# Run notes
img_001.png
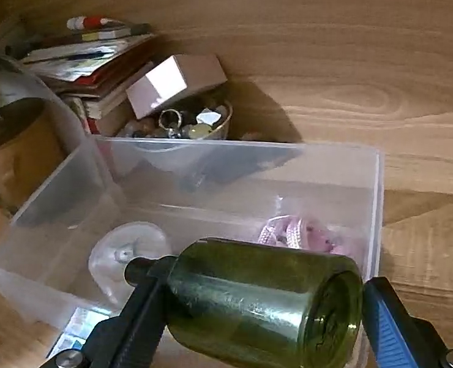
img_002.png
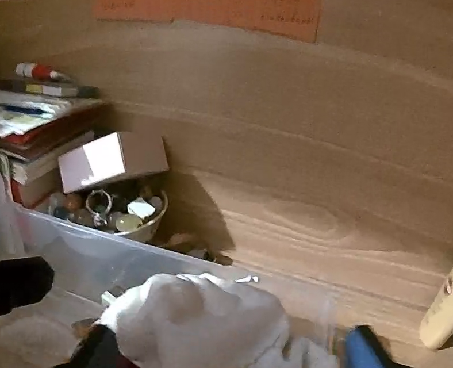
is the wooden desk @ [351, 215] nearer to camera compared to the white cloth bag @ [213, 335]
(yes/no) no
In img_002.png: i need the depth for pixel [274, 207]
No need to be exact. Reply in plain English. The depth is 31 centimeters.
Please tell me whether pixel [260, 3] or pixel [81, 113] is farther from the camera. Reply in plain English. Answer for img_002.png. Farther: pixel [81, 113]
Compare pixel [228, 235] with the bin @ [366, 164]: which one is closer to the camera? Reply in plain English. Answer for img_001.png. The bin @ [366, 164], I think.
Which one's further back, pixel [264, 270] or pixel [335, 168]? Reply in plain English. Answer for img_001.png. Pixel [335, 168], by depth.
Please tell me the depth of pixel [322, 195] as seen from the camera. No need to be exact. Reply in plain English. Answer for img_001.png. It's roughly 28 centimeters from the lens.
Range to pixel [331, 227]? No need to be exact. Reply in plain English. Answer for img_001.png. I'd say 29 centimeters.
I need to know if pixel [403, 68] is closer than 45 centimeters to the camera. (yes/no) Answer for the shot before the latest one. yes
